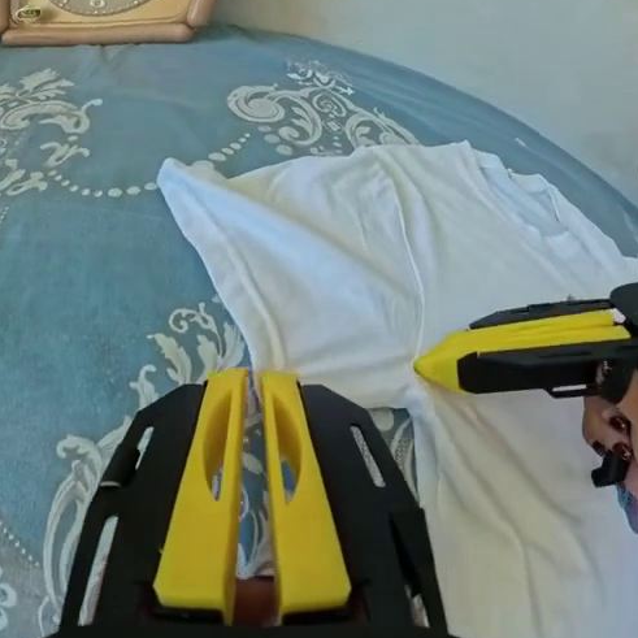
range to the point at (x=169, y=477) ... 7.3 cm
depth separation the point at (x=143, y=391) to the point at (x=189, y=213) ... 7.6 cm
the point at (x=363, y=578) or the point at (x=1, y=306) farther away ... the point at (x=1, y=306)
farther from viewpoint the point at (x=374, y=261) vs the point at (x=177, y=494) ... the point at (x=374, y=261)
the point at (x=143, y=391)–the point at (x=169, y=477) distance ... 11.9 cm
